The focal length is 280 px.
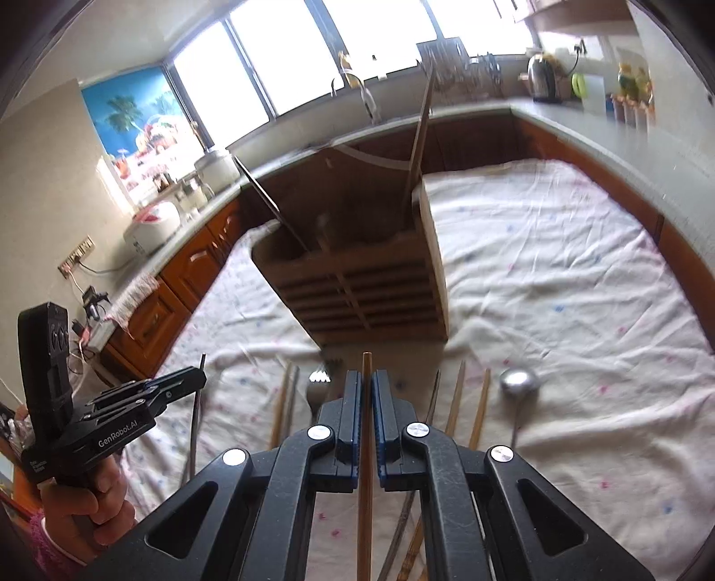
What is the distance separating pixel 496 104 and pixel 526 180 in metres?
0.870

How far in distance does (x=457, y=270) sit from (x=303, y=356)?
0.203m

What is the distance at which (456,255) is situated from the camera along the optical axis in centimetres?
32.6

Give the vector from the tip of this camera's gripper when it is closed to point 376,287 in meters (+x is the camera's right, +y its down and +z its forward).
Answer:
(0.009, -0.052, 0.090)

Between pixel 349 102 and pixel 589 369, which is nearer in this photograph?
pixel 589 369

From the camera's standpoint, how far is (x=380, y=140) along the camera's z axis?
1.045 metres

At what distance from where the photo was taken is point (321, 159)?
0.211 m

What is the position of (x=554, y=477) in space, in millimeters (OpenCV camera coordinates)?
(131, 118, 127)

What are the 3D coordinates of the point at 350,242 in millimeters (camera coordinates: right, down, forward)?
(-10, -49, 208)

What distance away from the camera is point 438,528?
4.2cm

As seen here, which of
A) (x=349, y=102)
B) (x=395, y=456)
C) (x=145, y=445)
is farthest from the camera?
(x=349, y=102)

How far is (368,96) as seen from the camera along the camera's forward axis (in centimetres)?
121.4

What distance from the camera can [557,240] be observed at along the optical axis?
0.278 m

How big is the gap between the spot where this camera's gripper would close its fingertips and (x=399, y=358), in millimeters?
130

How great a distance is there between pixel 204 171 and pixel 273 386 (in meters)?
1.773

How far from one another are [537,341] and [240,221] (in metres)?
1.477

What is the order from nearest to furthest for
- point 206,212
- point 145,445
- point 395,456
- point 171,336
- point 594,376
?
point 395,456 → point 594,376 → point 145,445 → point 171,336 → point 206,212

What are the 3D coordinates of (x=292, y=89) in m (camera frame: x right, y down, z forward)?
(-0.511, -1.567, 1.481)

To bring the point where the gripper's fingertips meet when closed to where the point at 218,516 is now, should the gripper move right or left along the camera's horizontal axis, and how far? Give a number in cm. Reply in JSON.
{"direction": "left", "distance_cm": 3.3}

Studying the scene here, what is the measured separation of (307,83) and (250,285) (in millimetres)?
1822

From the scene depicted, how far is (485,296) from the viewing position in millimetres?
266

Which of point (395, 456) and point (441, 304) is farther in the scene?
point (441, 304)

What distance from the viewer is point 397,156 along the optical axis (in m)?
1.090

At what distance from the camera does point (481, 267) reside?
297mm

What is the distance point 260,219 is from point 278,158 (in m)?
0.507

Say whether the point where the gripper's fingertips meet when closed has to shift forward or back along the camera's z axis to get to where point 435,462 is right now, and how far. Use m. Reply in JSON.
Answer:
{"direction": "back", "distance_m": 0.067}

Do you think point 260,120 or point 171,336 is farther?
point 260,120
